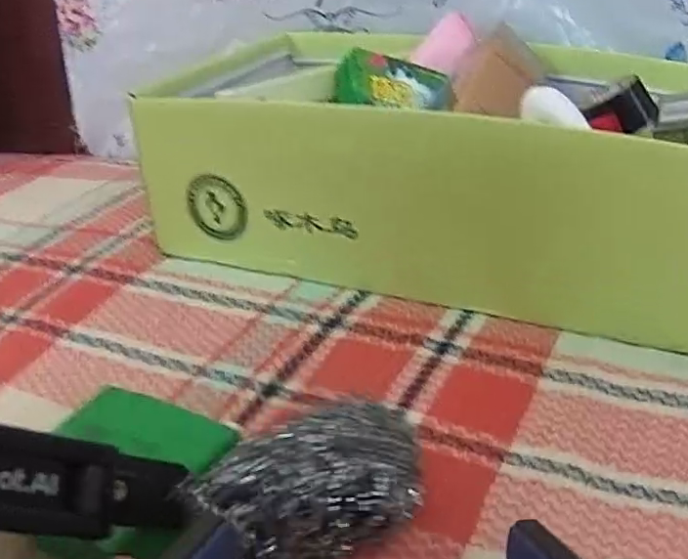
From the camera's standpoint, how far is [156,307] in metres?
0.33

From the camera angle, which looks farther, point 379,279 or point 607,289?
point 379,279

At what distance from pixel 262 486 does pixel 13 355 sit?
0.601 feet

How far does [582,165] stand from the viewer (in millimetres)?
255

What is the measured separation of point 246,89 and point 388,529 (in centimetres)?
21.7

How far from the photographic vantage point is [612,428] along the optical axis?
242 mm

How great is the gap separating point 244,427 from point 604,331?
0.491ft

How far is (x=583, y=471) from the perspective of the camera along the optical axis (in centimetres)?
22.5

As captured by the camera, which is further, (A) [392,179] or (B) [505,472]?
(A) [392,179]

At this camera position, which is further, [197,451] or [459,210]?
[459,210]

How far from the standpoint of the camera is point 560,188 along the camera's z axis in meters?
0.26

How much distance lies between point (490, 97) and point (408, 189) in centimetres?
6.6

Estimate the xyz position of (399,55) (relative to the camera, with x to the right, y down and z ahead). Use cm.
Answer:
(3.3, -13.7, 42.9)

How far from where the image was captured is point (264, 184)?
328mm

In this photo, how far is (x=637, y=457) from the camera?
229 mm

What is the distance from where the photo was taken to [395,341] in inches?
11.62

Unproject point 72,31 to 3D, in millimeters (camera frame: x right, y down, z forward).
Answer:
(-217, -203, 534)
